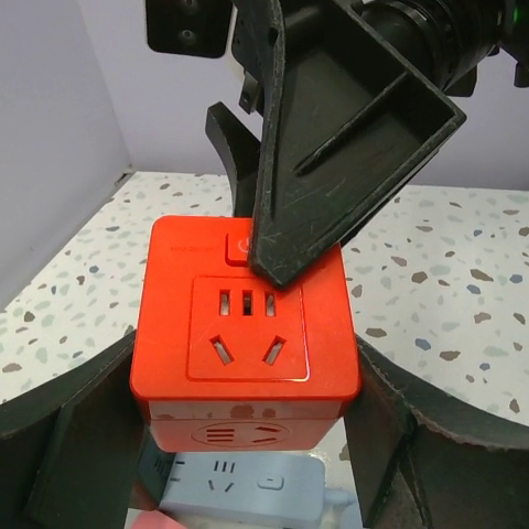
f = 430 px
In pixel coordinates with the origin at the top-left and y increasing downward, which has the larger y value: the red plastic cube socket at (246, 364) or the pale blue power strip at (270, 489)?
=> the pale blue power strip
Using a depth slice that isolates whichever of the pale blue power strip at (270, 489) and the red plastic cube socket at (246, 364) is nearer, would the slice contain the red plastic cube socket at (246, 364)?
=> yes
